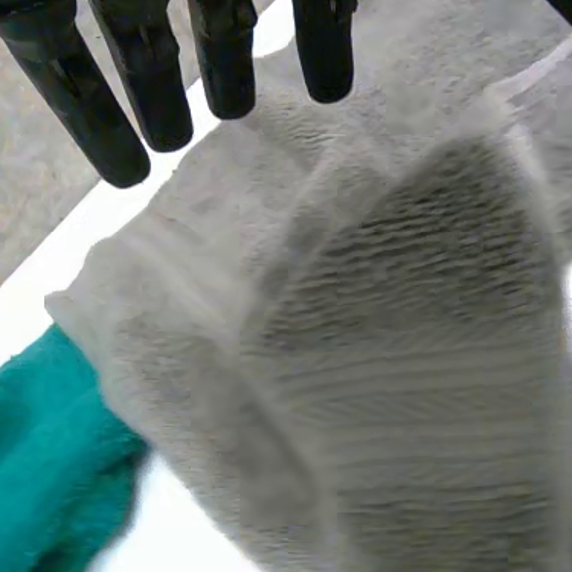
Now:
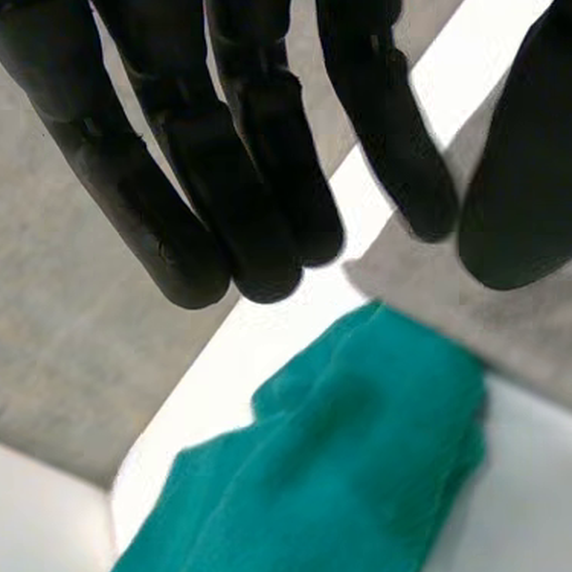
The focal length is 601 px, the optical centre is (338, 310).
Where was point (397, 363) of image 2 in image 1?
[57, 387]
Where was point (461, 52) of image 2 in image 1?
[279, 27]
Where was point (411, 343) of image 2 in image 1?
[82, 362]
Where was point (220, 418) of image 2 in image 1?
out of view
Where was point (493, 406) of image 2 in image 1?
[155, 453]
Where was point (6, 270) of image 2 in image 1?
out of view
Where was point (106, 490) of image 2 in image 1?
out of view
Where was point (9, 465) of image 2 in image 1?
out of view
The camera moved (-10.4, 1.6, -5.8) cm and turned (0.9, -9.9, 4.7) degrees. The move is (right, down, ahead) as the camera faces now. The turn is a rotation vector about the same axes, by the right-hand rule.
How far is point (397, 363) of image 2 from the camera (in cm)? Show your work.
Same point in image 1: (57, 387)
Lens distortion: small
With the camera's turn undone = (57, 387) rotated by (-0.9, 9.9, -4.7) degrees = (182, 409)
Parallax in x = 182 - 397 = -215 px
Pixels from centre = 182 - 338 = -156 px
Depth = (focal length × move right - pixels from centre × move ahead) / parallax = (601 × (-10.4) - (-156) × (-5.8)) / (-215) = (-6250.4 - 904.8) / (-215) = -7155.2 / (-215) = 33.3 cm
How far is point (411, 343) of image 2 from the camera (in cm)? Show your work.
Same point in image 1: (82, 362)
Lens distortion: small
With the camera's turn undone = (82, 362) rotated by (-0.9, 9.9, -4.7) degrees = (202, 384)
Parallax in x = 202 - 411 = -209 px
Pixels from centre = 202 - 338 = -136 px
Depth = (focal length × move right - pixels from centre × move ahead) / parallax = (601 × (-10.4) - (-136) × (-5.8)) / (-209) = (-6250.4 - 788.8) / (-209) = -7039.2 / (-209) = 33.7 cm
